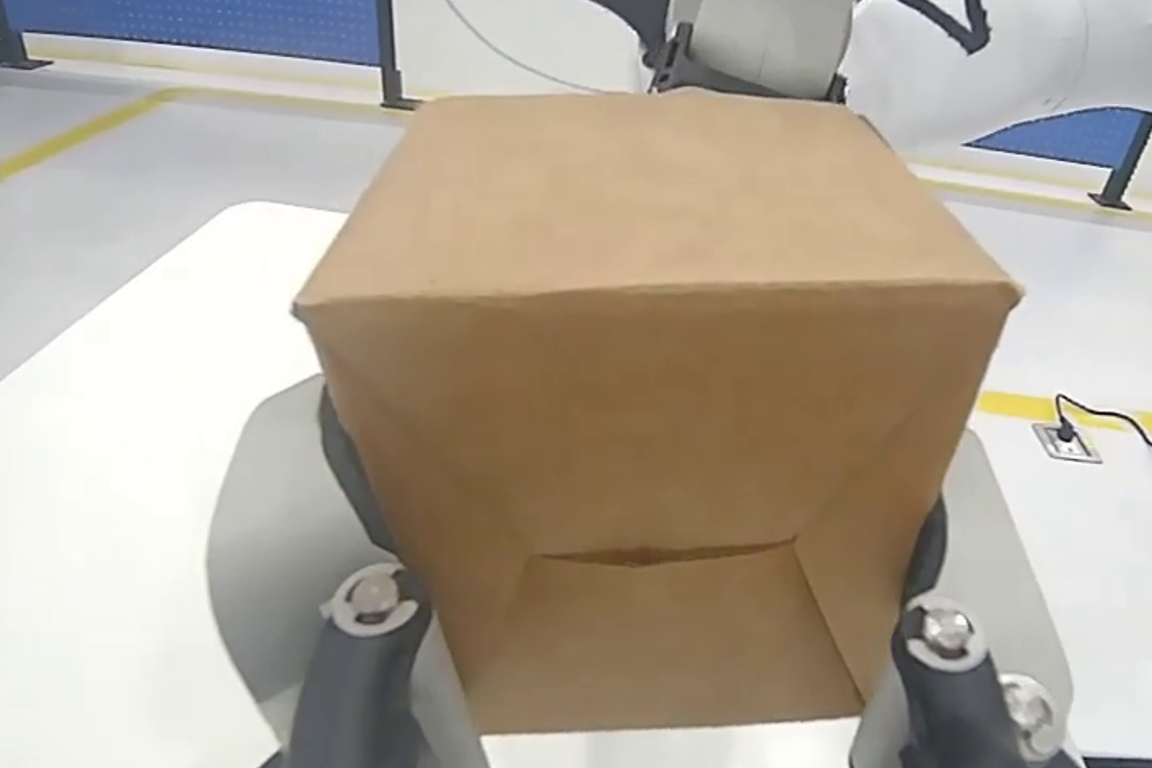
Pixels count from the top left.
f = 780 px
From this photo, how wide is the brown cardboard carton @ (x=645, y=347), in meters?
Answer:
approx. 0.078 metres
